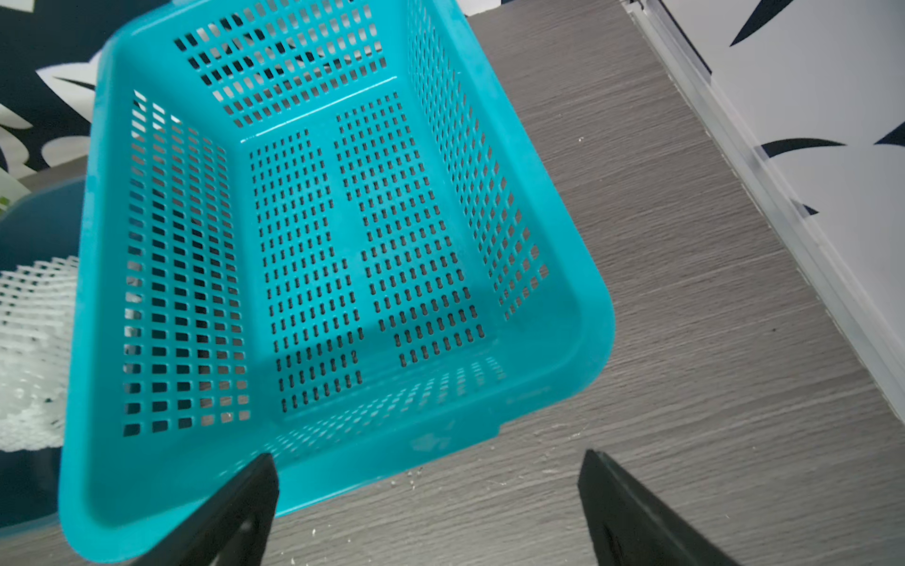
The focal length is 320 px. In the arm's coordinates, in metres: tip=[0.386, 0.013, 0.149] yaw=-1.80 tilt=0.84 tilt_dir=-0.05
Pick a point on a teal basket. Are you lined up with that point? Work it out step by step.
Teal basket: pixel (344, 297)
Going straight down, the gripper lands at: (455, 453)
Gap right in the picture ≈ -0.105 m
Gap up in the picture ≈ 0.098 m
Picture right, in the arm's axes = (cos(yaw), sin(yaw)) = (cos(-1.80), sin(-1.80)) = (-0.227, -0.974)
Picture up, in the arm's axes = (-sin(yaw), cos(yaw)) = (0.974, -0.227)
Move = gap right × picture right + gap up × picture up = -0.105 × (-0.227, -0.974) + 0.098 × (0.974, -0.227) = (0.119, 0.080) m
New position = tip + move = (0.386, 0.013) + (0.119, 0.080) = (0.505, 0.093) m
Distance to move = √(0.119² + 0.080²) = 0.143 m
Lined up (within 0.02 m)? 0.143 ≥ 0.02, so no
